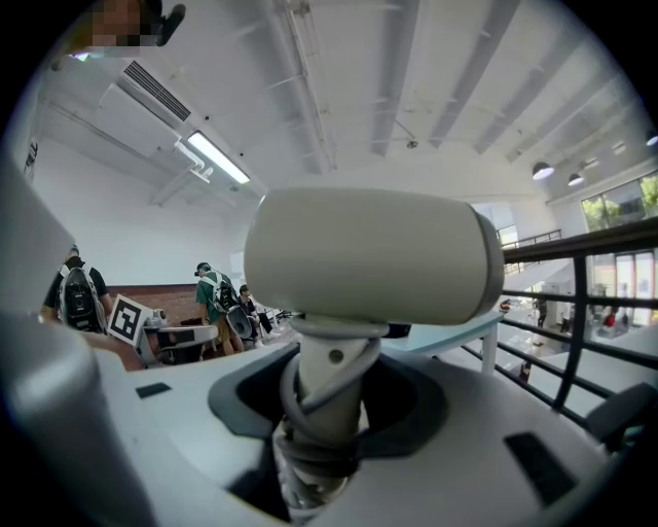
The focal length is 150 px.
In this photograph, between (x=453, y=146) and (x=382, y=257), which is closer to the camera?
(x=382, y=257)

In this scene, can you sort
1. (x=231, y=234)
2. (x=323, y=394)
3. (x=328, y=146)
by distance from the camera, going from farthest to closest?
(x=231, y=234) > (x=328, y=146) > (x=323, y=394)

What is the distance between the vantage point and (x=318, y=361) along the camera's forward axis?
7.5cm

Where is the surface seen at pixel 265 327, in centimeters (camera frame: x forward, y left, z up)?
(308.6, 140.2, -136.8)

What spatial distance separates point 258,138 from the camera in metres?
2.005

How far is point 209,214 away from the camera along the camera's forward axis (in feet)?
10.156

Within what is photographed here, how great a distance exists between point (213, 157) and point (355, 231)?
2.576m

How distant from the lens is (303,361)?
7.7 centimetres

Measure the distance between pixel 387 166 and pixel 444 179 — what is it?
1.523m

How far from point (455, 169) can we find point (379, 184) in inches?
90.19

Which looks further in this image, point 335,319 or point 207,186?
point 207,186

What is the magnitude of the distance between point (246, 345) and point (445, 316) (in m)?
3.682

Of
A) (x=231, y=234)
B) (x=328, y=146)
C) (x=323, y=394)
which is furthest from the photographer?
(x=231, y=234)

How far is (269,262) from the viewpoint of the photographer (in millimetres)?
78

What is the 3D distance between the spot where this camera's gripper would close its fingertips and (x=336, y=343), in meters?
0.034

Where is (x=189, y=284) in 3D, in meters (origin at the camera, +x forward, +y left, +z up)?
(2.426, 2.774, -0.391)

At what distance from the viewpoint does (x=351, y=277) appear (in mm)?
74

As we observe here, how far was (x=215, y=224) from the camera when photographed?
3271 mm

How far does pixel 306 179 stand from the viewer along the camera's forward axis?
3.253 m

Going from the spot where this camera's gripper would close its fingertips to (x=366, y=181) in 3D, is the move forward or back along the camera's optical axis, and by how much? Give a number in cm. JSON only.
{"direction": "forward", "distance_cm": 305.7}

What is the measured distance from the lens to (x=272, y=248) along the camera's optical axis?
77 mm

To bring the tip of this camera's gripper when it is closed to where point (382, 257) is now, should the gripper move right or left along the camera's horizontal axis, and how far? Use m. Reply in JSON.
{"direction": "right", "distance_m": 0.032}

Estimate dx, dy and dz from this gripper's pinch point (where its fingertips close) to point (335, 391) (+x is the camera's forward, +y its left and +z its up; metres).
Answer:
(-0.036, -0.010, -0.016)

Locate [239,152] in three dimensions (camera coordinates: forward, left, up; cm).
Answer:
(214.0, 160.3, 196.4)

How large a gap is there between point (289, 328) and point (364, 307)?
4169 mm

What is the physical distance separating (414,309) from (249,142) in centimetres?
316.3
